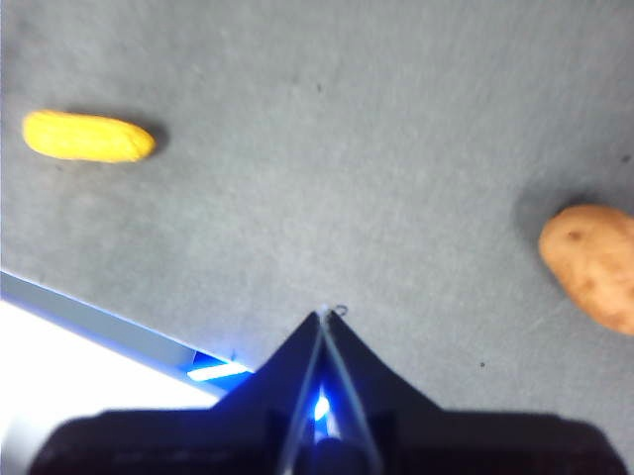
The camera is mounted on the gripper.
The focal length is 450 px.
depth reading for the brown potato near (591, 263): 284 mm
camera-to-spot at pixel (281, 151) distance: 399 mm
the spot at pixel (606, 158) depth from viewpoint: 335 mm
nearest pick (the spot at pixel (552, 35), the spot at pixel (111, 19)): The spot at pixel (552, 35)
